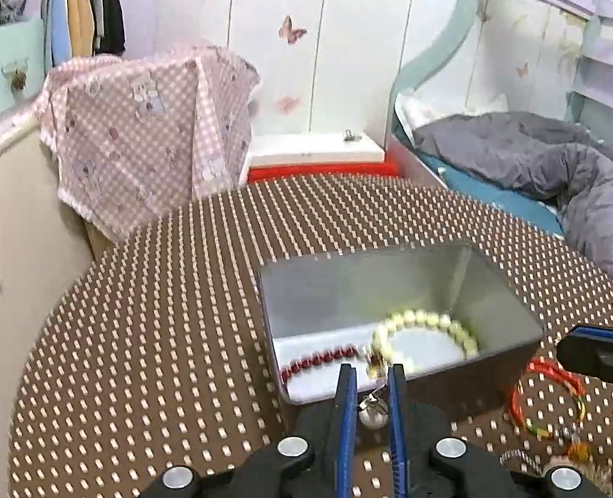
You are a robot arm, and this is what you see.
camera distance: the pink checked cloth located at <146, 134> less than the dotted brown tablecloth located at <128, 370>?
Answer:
no
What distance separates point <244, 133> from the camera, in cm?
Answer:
136.4 cm
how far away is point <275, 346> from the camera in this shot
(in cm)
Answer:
24.2 cm
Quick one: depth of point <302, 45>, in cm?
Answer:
146.2 cm
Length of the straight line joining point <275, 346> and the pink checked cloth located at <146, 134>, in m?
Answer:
0.850 m
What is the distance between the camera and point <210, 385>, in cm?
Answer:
22.0 cm
